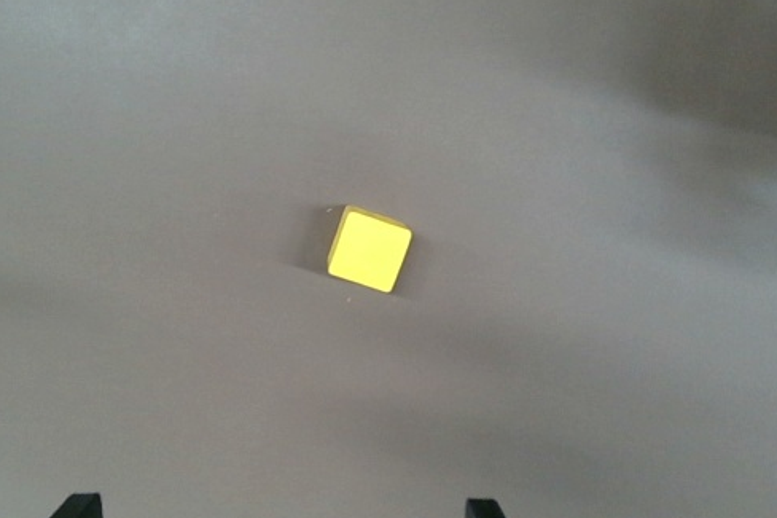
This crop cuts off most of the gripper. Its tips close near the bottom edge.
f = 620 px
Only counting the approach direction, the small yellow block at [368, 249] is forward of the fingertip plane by 30.1 centimeters.
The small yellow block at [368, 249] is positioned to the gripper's right.
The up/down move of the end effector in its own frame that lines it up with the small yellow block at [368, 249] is 5.5 centimeters up.
